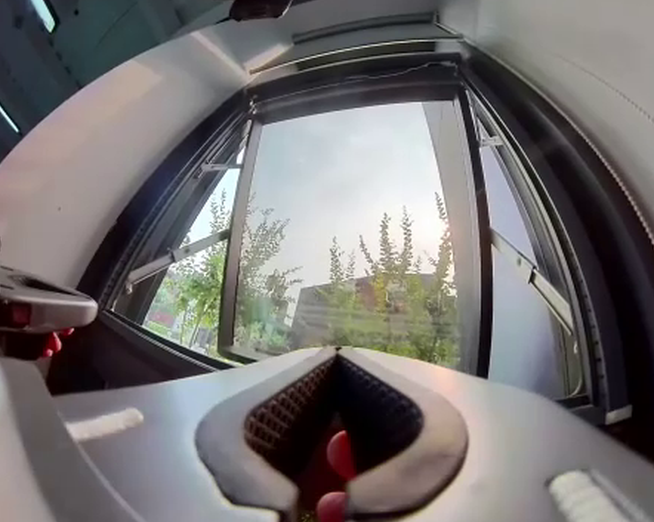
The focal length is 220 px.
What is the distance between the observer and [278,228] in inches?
25.04

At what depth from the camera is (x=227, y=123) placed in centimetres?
55.9

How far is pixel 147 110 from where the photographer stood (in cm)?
35.9

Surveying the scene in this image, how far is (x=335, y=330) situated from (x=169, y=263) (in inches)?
16.80

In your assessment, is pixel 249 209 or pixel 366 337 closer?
pixel 366 337

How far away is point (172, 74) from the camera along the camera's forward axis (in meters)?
0.386

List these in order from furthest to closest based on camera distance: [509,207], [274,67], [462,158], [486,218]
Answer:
1. [274,67]
2. [462,158]
3. [486,218]
4. [509,207]

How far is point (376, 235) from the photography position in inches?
21.78

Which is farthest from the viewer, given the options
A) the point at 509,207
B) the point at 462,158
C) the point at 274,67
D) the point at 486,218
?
the point at 274,67

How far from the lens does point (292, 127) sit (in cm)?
66.2

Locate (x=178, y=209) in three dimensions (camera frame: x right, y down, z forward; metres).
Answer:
(-0.360, -0.118, 0.482)

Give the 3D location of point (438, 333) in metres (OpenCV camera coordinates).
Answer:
(0.257, 0.173, 0.485)

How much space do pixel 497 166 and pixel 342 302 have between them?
1.560ft

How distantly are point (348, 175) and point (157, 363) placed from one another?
572 millimetres

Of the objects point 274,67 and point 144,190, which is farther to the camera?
point 274,67

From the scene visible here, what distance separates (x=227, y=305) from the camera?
0.634 meters

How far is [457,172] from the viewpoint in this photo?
0.502m

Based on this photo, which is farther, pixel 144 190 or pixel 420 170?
pixel 420 170

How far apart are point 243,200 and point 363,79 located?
509mm

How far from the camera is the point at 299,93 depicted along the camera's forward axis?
0.587 meters

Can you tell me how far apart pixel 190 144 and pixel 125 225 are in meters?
0.261

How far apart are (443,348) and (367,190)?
1.429 ft

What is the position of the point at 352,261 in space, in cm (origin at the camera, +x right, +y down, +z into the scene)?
(6.5, 0.1, 56.6)
